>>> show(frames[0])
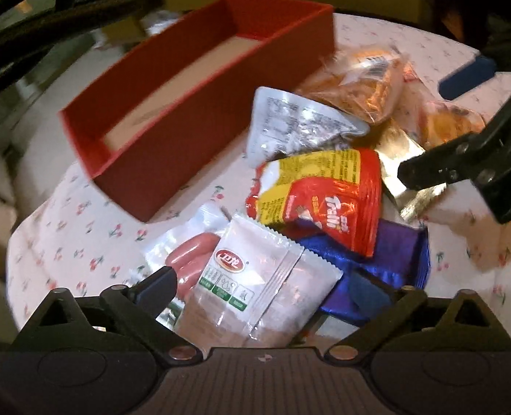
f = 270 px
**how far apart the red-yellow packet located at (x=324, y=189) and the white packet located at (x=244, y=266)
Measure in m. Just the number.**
0.063

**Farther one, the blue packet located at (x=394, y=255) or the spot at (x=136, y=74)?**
spot at (x=136, y=74)

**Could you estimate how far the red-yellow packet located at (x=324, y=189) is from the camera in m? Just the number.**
0.154

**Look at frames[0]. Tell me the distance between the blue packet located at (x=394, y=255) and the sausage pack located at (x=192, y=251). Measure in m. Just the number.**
0.130

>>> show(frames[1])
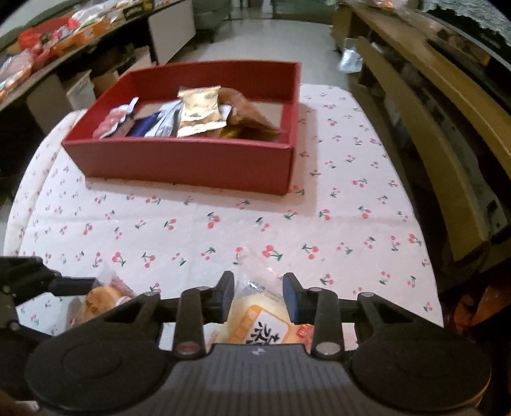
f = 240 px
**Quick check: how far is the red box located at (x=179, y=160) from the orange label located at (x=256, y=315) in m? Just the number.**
0.164

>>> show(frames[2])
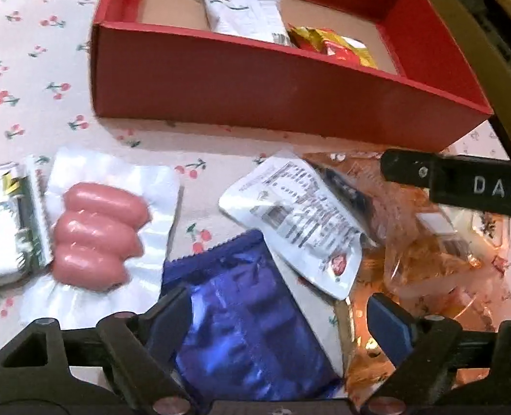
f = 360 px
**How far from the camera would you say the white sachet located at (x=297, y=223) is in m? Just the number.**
0.204

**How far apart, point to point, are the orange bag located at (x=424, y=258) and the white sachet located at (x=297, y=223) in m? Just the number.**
0.082

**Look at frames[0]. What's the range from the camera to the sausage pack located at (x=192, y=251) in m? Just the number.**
0.180

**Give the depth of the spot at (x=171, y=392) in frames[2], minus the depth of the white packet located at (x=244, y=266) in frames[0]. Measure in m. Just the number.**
-0.086

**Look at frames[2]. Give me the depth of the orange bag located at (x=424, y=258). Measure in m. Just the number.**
0.205

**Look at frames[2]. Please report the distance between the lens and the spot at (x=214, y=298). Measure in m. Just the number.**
0.155

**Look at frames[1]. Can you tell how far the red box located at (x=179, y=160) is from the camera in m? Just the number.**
0.224

